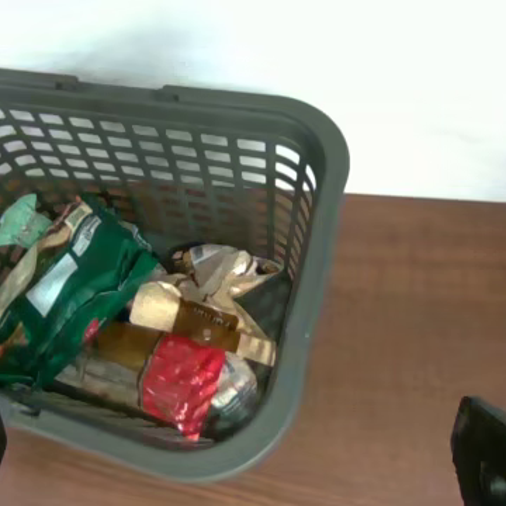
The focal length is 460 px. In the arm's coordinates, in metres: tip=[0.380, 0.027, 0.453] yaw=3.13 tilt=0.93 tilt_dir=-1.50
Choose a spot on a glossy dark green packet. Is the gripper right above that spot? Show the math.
Glossy dark green packet: pixel (82, 287)
Going straight down, the gripper lands at: (279, 484)
Offset right in the image: about -0.177 m
Offset up in the image: about 0.165 m
Image right, in the arm's axes = (cos(yaw), sin(yaw)) = (cos(3.13), sin(3.13)) = (-1.000, 0.012)
Image up, in the arm's axes = (-sin(yaw), cos(yaw)) = (-0.012, -1.000)
Move = offset right * image right + offset up * image up = -0.177 * (-1.000, 0.012) + 0.165 * (-0.012, -1.000) = (0.175, -0.167) m
Goal = tip + move = (0.380, 0.027) + (0.175, -0.167) = (0.555, -0.140) m
Length of the move = sqrt(0.175^2 + (-0.167)^2) = 0.242 m
Lined up (within 0.02 m)? 0.242 >= 0.02, so no
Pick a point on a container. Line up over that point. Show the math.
Container: pixel (215, 166)
Going straight down, the gripper lands at: (279, 484)
Offset right in the image: about -0.047 m
Offset up in the image: about 0.287 m
Image right, in the arm's axes = (cos(yaw), sin(yaw)) = (cos(3.13), sin(3.13)) = (-1.000, 0.012)
Image up, in the arm's axes = (-sin(yaw), cos(yaw)) = (-0.012, -1.000)
Move = offset right * image right + offset up * image up = -0.047 * (-1.000, 0.012) + 0.287 * (-0.012, -1.000) = (0.044, -0.288) m
Goal = tip + move = (0.380, 0.027) + (0.044, -0.288) = (0.424, -0.261) m
Length of the move = sqrt(0.044^2 + (-0.288)^2) = 0.291 m
Lined up to begin with (within 0.02 m)? 0.291 >= 0.02, so no
